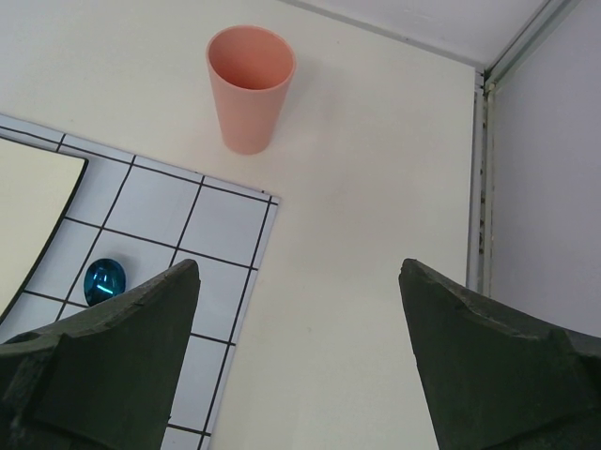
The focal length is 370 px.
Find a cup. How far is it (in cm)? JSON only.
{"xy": [251, 63], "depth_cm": 40.6}
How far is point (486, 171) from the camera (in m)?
0.56
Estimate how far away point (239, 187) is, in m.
0.44
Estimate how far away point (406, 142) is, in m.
0.52
